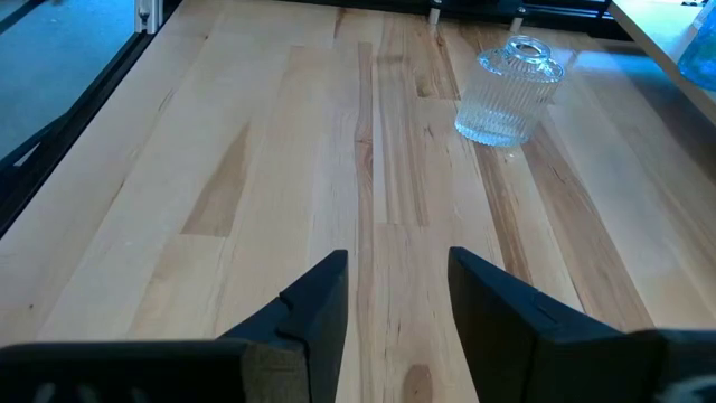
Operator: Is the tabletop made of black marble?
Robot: No, the tabletop is made of light-coloured wood planks.
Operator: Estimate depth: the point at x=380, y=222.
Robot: 0.254 meters
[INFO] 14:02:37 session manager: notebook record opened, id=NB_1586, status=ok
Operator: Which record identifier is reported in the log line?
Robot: The log line reports the record identifier NB_1586.
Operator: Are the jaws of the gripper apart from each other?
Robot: Yes, they are apart.
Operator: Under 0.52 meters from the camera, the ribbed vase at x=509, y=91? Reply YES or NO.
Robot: YES
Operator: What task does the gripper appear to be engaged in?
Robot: The open gripper appears to be positioned over a table, possibly to approach an object resting on it.
